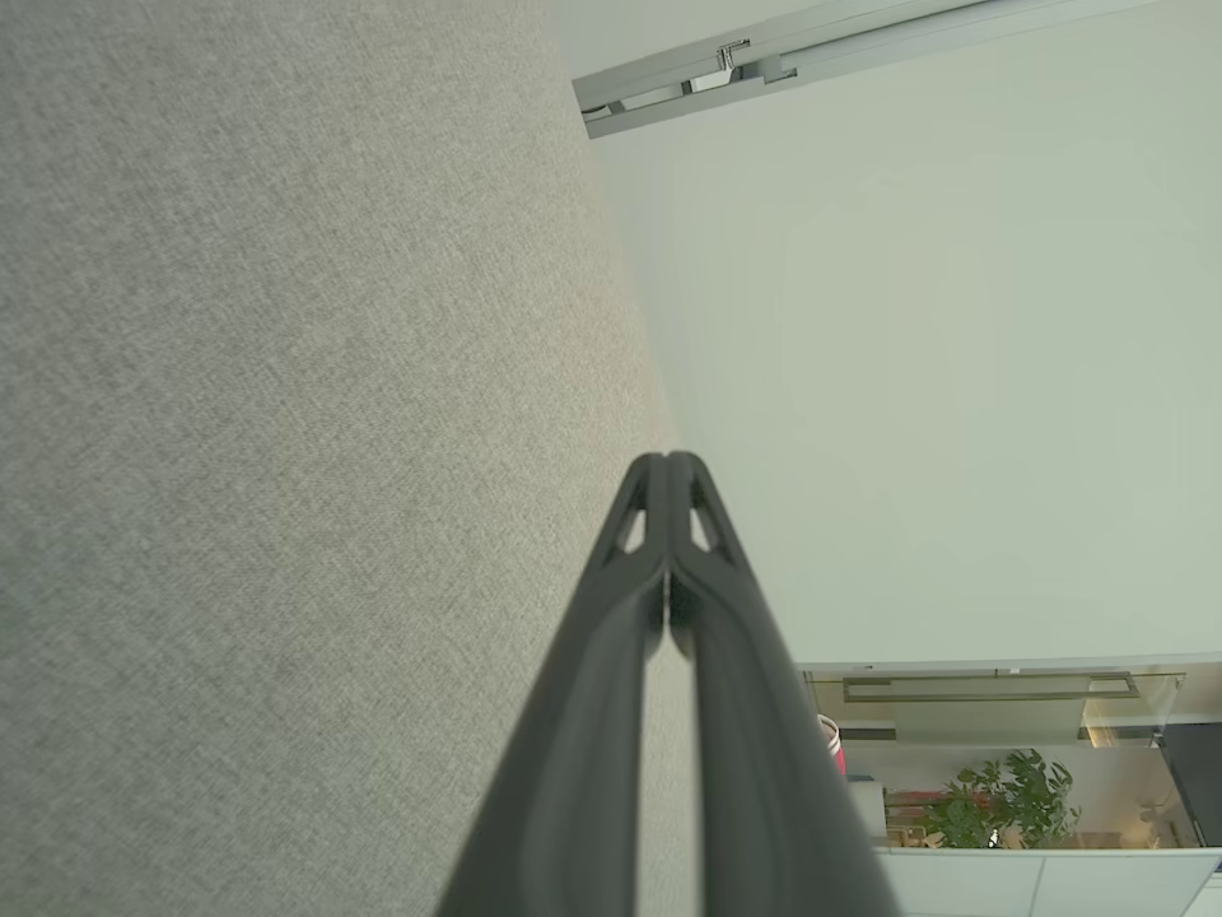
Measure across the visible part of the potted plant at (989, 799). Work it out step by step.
True span ≈ 67.2 cm
Endpoints: (938, 799), (1067, 799)
Span in the image = 1067 − 938 = 129 px
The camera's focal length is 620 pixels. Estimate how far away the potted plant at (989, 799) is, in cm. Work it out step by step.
Depth = focal length × true span / span in the image = 620 × 67.2 / 129 = 323.0 cm
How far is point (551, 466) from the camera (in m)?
0.267
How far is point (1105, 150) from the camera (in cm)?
61.2
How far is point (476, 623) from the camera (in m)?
0.216
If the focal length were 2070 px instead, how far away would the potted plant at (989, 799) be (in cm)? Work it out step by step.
Depth = focal length × true span / span in the image = 2070 × 67.2 / 129 = 1078.3 cm
